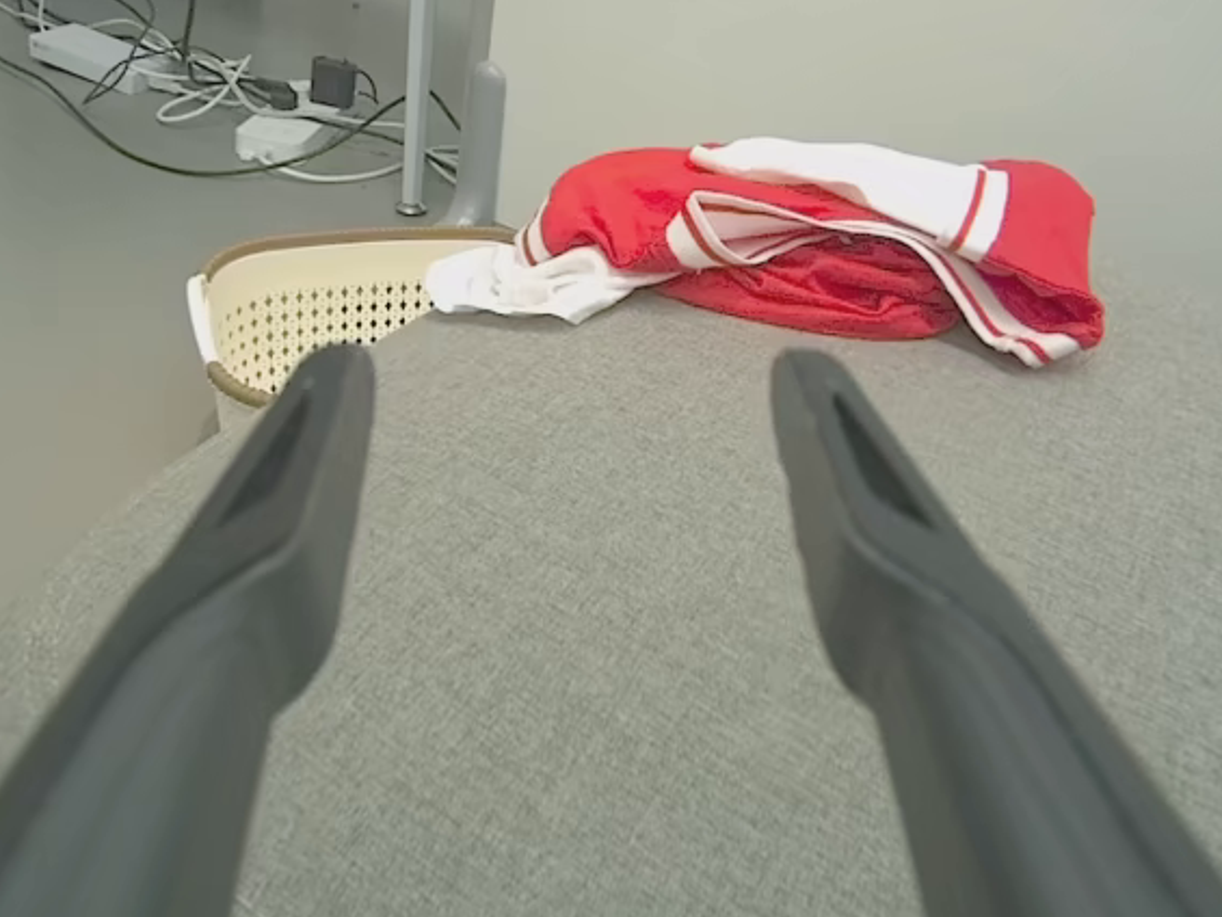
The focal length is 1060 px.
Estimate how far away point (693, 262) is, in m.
0.405
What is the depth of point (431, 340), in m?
0.396
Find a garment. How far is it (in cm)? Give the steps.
Pixel: (818, 234)
Opposite edges: (532, 217), (1088, 268)
Apparent size = √((1088 − 532)² + (268 − 217)²) = 558 px
Real size ≈ 21.2 cm
Distance = focal length × real size / apparent size = 1060 × 21.2 / 558 = 40.3 cm
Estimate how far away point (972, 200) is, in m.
0.416
